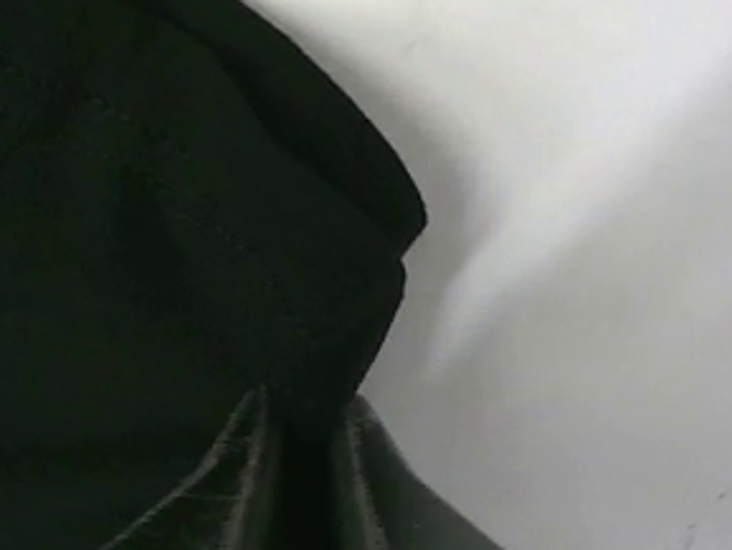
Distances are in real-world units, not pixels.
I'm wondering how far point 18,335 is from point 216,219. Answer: 36 mm.
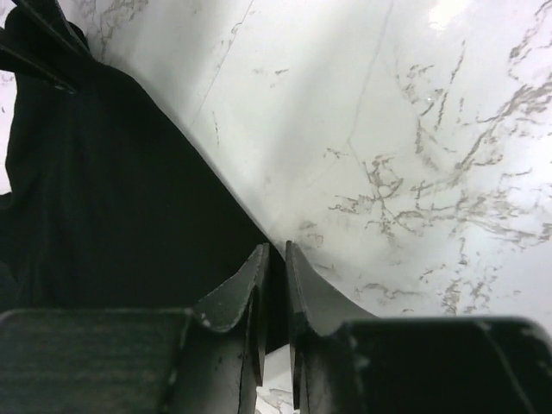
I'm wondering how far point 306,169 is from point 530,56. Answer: 78 mm.
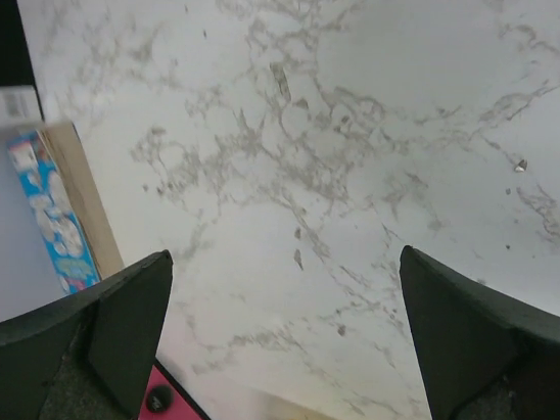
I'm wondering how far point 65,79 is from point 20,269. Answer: 255 mm.
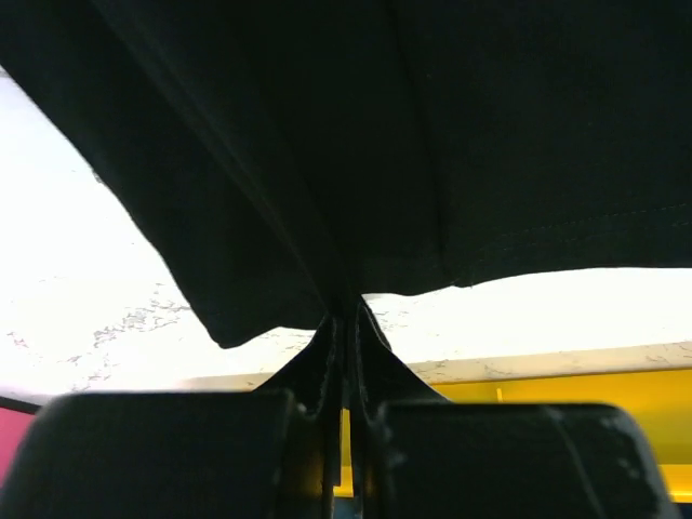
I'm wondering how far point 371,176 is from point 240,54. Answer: 53 mm.
